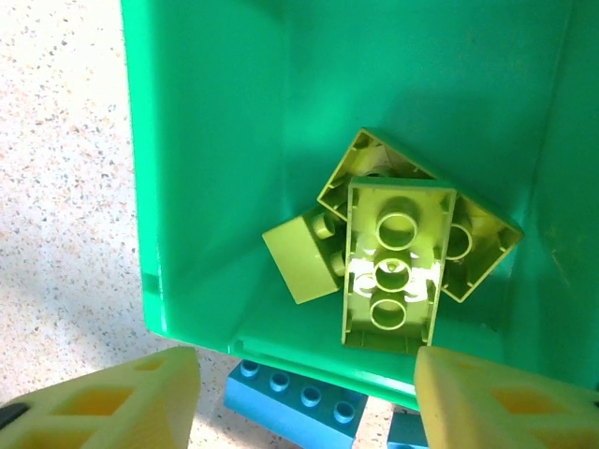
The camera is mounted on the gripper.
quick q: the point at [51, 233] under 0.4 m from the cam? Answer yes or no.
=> Yes
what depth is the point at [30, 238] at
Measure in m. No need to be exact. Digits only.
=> 0.26
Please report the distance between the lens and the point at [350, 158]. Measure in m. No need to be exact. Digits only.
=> 0.13
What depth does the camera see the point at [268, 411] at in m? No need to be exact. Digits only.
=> 0.17
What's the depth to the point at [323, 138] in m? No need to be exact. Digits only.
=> 0.16
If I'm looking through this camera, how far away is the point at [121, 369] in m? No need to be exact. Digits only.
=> 0.08
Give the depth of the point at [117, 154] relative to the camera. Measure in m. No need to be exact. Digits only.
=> 0.21
